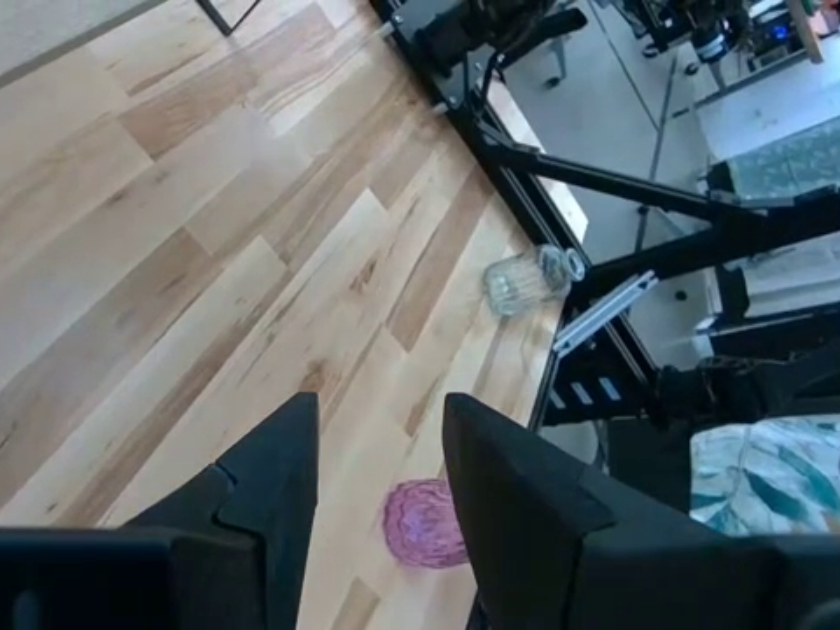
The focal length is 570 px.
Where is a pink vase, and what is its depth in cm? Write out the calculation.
Location: (426, 522)
Endpoints: (409, 480), (431, 567)
Size in the image = √((431 − 409)² + (567 − 480)²) = 90 px
Actual size ≈ 6.9 cm
Distance from the camera = focal length × actual size ÷ size in the image = 570 × 6.9 ÷ 90 = 43.7 cm
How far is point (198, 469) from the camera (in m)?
0.365
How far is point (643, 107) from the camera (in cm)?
453.6
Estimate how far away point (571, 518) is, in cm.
6.2
